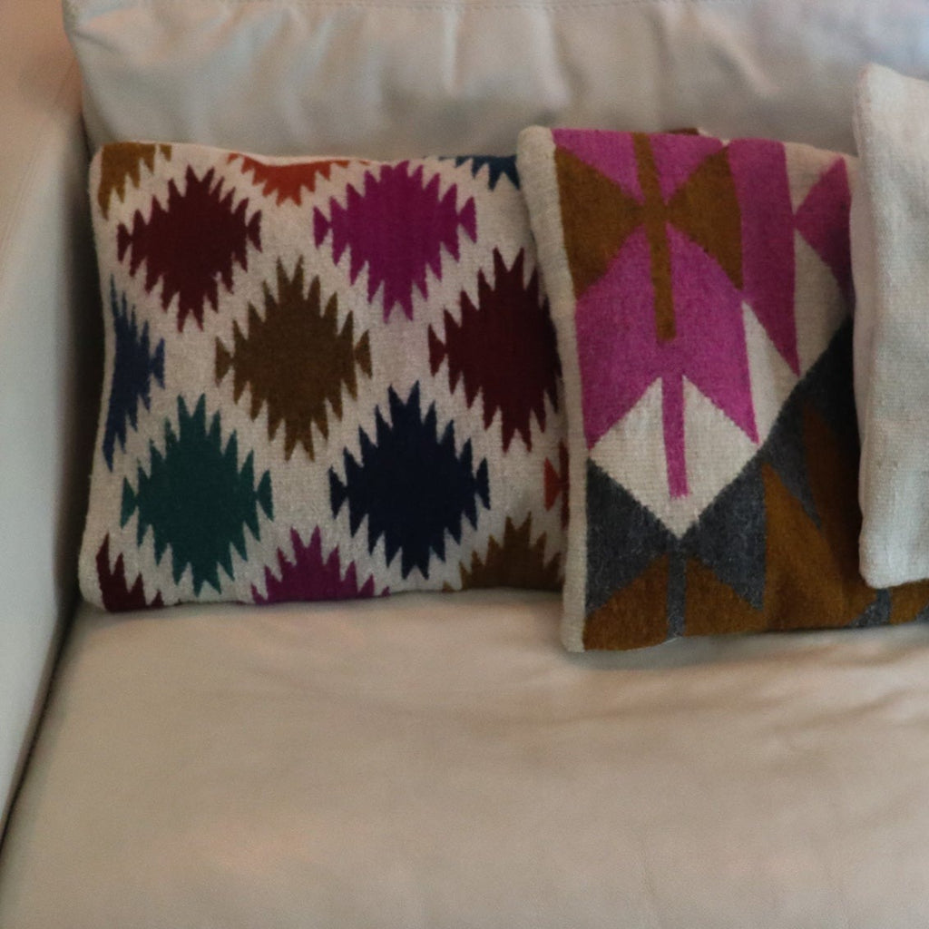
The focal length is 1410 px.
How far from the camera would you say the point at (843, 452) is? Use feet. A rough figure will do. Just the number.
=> 4
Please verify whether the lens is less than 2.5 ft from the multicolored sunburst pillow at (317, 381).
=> No.
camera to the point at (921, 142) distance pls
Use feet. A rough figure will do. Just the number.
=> 4
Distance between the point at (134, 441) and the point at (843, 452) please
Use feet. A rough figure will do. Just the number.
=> 2
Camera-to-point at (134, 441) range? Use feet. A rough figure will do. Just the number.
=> 4
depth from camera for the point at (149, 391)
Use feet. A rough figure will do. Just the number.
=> 4
